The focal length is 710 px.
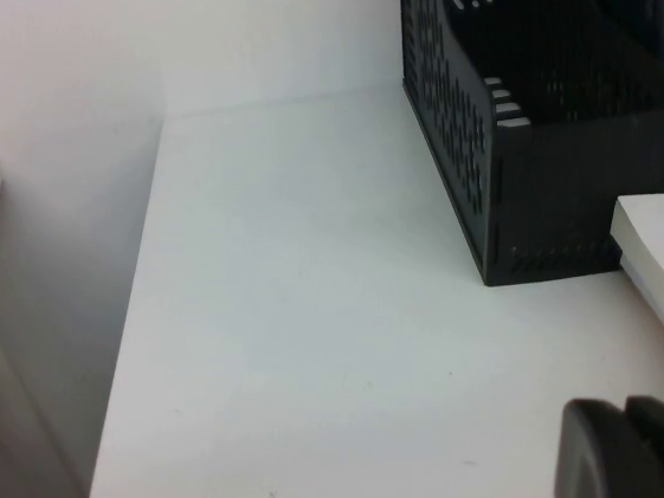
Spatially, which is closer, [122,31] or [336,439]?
[336,439]

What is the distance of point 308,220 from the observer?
1.564ft

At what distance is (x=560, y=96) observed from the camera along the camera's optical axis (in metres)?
0.502

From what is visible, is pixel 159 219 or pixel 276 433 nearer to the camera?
pixel 276 433

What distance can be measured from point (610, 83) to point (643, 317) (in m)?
0.145

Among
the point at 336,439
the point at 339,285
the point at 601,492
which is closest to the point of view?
the point at 601,492

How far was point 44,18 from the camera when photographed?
0.557m

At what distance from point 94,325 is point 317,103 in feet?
1.116

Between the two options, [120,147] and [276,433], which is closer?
[276,433]

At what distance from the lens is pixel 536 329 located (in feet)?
1.228

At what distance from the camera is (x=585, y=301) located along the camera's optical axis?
38.8 cm

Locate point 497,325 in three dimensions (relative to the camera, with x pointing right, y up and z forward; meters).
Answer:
(0.088, -0.041, 0.379)

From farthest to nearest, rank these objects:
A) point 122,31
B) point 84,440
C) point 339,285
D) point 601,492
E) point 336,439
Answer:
point 84,440, point 122,31, point 339,285, point 336,439, point 601,492

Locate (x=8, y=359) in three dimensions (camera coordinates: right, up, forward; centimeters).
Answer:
(-30.2, -10.3, 67.1)

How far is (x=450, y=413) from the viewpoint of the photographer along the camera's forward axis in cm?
33.5

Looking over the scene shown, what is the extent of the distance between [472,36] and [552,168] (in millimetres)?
273

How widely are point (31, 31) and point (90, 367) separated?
0.373 metres

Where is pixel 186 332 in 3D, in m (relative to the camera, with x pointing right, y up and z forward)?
(-0.081, -0.047, 0.398)

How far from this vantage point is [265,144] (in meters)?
0.566

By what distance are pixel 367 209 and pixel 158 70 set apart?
0.233 meters

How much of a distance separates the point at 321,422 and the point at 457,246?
0.155 metres

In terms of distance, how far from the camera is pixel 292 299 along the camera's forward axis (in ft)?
1.356

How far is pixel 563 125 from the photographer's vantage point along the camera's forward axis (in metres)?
0.344
